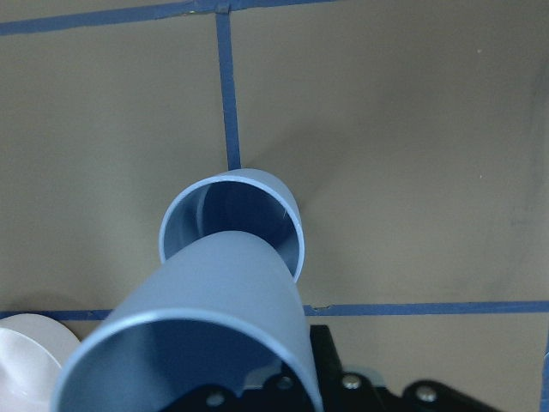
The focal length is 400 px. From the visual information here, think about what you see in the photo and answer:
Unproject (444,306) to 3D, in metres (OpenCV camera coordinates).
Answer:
(0.131, 0.077, 0.309)

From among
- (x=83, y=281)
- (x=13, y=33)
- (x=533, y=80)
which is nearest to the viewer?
(x=533, y=80)

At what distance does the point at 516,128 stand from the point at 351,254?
145mm

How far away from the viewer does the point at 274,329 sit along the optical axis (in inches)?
4.78

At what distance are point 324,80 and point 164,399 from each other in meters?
0.220

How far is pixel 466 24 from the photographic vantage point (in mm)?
263

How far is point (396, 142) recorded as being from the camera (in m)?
0.285

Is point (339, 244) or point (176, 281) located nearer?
point (176, 281)

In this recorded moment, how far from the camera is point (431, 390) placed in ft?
0.344

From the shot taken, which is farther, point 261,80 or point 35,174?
point 35,174

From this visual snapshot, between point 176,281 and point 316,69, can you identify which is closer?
point 176,281

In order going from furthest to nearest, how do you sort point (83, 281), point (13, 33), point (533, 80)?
1. point (83, 281)
2. point (13, 33)
3. point (533, 80)

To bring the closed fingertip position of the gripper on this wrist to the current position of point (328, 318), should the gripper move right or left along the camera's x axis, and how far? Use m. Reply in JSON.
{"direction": "right", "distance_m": 0.030}

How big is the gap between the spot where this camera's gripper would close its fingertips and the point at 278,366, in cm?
2.1

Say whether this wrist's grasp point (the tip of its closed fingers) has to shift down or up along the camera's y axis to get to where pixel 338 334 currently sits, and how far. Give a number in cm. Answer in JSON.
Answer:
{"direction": "down", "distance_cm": 4.5}

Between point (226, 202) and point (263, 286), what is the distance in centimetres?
16.3

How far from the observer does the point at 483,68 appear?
26.8 centimetres

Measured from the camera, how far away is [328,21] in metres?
0.271

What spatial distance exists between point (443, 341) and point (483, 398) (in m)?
0.062

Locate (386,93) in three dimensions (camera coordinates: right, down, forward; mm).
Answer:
(77, -80, 278)

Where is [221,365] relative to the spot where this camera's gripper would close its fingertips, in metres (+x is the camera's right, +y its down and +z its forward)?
(-0.036, 0.013, 0.018)

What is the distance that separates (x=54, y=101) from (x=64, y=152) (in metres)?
0.039

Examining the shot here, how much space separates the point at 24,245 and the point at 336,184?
0.264 m

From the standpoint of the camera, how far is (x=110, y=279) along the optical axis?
1.092 feet

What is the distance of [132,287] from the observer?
0.332m

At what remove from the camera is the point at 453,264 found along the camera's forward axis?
30.1 centimetres

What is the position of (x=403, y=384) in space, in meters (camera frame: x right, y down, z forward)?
(0.105, 0.146, 0.327)
